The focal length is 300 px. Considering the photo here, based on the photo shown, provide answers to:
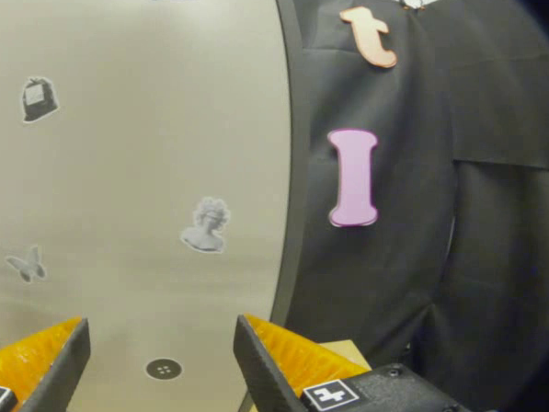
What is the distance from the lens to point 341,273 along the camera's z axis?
120.9 cm

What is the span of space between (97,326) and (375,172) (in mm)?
1068

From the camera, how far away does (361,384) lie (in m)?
0.083

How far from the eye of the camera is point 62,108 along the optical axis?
224 mm

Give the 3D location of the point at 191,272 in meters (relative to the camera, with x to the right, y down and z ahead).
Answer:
(-0.085, 0.081, 0.296)

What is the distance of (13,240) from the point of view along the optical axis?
0.228m

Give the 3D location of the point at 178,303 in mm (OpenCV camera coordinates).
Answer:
(-99, 123, 298)

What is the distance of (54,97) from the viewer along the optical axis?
0.219m

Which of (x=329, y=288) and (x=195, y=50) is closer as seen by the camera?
(x=195, y=50)

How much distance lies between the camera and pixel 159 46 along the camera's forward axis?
24.6 centimetres

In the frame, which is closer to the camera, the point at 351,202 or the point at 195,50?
the point at 195,50

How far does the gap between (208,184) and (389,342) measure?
4.025 ft

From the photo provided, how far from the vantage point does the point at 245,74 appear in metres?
0.281

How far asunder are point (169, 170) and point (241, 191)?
7.6cm

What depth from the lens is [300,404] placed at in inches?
3.09

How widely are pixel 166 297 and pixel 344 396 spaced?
0.263 metres

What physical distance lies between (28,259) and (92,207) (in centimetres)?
11.4

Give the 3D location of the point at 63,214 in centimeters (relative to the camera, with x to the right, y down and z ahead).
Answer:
(-21.1, 1.0, 24.3)

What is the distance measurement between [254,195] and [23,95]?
0.922ft

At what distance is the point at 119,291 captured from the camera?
27.5 cm

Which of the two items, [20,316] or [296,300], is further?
[296,300]
